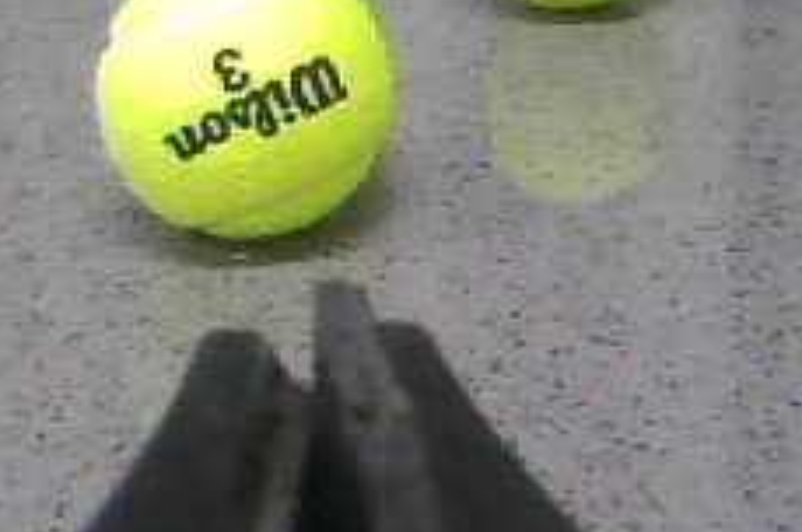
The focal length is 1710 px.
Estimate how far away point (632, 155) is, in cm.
42.8
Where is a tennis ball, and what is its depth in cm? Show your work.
Position in the image: (243, 64)
Edge pixels: (105, 42), (379, 139)
Apparent span = sqrt((379 - 105)**2 + (139 - 42)**2) = 291 px
Actual span ~ 6.5 cm
Depth = focal length * actual span / apparent span = 1710 * 6.5 / 291 = 38.2 cm
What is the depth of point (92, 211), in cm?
41.7
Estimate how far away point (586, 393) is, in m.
0.322
